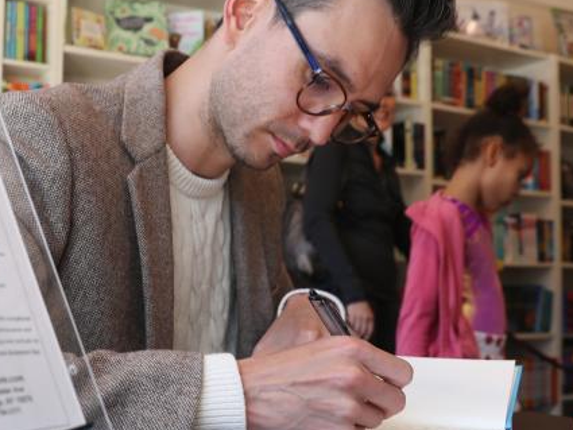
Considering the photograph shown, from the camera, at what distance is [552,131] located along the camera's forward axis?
5.10 metres

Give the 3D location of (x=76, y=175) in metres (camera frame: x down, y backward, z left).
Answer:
(-0.05, -1.11, 0.27)

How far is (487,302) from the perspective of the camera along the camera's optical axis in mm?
2873

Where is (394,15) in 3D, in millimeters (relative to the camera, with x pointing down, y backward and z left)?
(-276, -1250, -147)

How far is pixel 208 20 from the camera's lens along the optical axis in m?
3.89

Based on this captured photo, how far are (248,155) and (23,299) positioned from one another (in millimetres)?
868

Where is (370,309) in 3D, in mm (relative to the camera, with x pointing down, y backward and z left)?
(323, -2986, -279)

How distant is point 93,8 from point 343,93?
2812 millimetres

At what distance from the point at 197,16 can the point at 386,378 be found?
10.3ft

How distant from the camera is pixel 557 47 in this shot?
18.2 ft

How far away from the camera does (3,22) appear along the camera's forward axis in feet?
10.4

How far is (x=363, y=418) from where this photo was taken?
0.76 meters

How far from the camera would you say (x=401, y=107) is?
14.8 feet

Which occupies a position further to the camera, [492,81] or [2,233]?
[492,81]

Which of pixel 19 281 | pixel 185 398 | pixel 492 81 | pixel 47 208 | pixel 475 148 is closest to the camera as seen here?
pixel 19 281

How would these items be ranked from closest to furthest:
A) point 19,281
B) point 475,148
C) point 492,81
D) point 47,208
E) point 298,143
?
point 19,281, point 47,208, point 298,143, point 475,148, point 492,81

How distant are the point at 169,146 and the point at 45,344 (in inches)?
37.4

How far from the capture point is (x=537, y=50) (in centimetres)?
535

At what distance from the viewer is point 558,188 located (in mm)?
5116

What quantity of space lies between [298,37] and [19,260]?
31.4 inches

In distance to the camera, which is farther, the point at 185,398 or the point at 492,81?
the point at 492,81

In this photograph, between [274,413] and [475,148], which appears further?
[475,148]

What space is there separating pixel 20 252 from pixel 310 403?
344 mm
